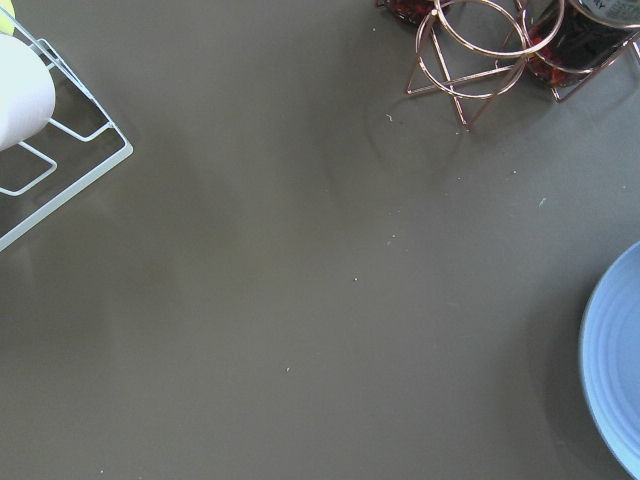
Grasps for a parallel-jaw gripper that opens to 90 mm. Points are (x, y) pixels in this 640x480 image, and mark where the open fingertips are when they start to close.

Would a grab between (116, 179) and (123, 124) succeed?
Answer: No

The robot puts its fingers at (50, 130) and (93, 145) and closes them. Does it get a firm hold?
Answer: Yes

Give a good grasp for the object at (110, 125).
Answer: [[54, 139], [86, 146]]

